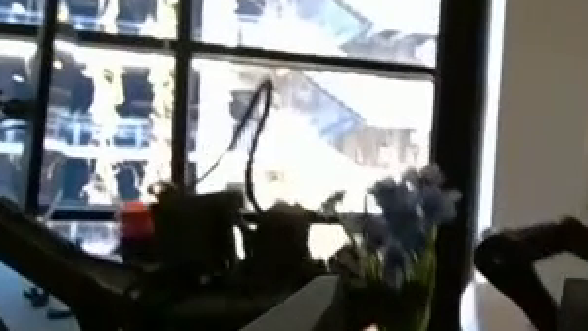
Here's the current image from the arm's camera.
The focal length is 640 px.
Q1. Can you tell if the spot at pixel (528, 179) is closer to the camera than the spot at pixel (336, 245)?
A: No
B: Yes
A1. A: No

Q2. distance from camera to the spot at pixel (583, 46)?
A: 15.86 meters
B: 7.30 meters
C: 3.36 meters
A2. C: 3.36 meters

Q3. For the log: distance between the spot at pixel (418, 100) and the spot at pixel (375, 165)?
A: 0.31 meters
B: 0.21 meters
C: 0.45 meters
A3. C: 0.45 meters

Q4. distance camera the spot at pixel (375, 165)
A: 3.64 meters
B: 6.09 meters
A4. A: 3.64 meters

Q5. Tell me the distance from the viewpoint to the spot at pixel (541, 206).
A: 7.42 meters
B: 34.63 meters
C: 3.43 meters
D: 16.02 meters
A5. C: 3.43 meters

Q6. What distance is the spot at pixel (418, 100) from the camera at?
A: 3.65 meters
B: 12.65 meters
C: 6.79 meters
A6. A: 3.65 meters

